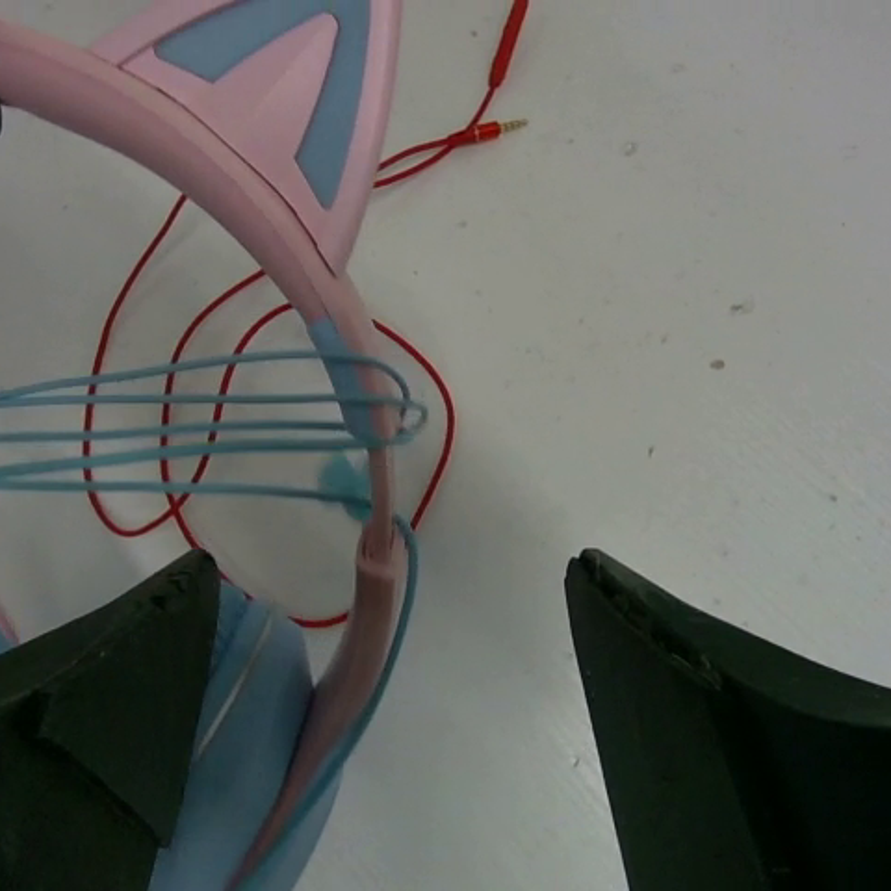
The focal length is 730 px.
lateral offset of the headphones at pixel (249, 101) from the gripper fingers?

21 millimetres to the left

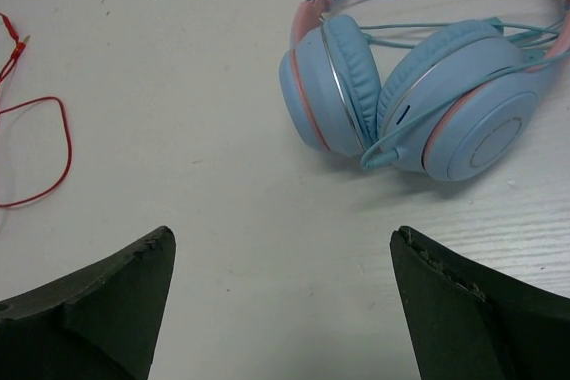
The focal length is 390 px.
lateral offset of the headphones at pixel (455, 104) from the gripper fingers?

80 millimetres to the right

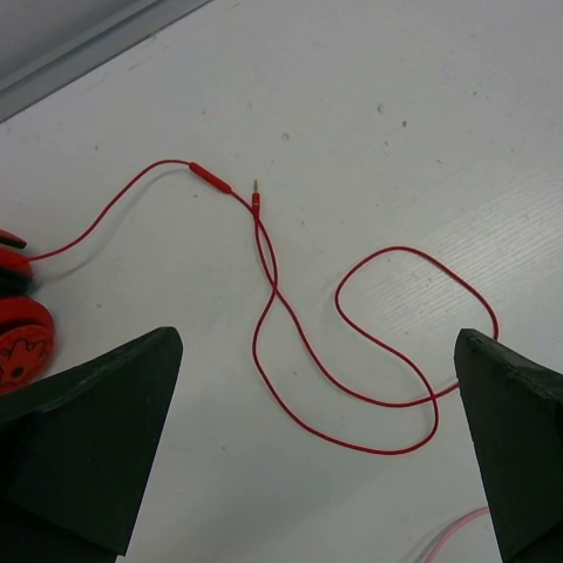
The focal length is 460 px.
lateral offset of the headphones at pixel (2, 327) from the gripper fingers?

242 millimetres to the left

